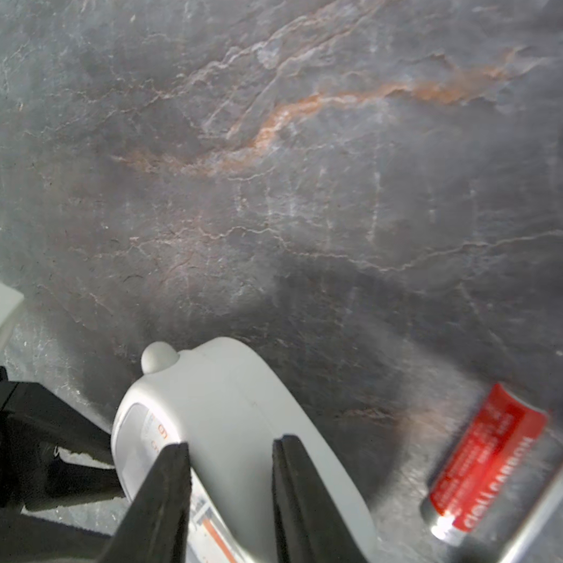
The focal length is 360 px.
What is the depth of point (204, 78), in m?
0.161
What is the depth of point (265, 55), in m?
0.143
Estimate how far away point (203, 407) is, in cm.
10.2
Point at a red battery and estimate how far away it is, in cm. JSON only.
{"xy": [505, 427], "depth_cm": 10.5}
